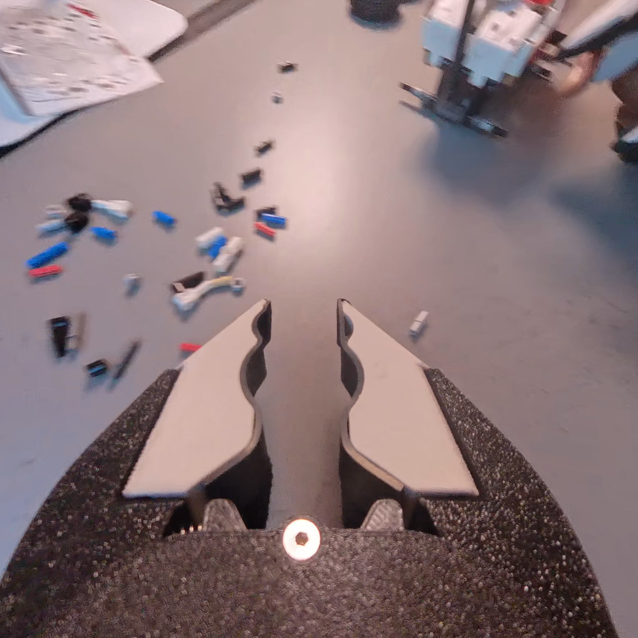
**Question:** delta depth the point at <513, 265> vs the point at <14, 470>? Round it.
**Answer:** about 0.08 m

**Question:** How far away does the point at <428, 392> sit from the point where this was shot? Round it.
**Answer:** about 0.09 m

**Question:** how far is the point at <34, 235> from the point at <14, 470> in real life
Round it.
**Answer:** about 0.14 m

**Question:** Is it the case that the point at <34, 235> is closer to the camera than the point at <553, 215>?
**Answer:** yep

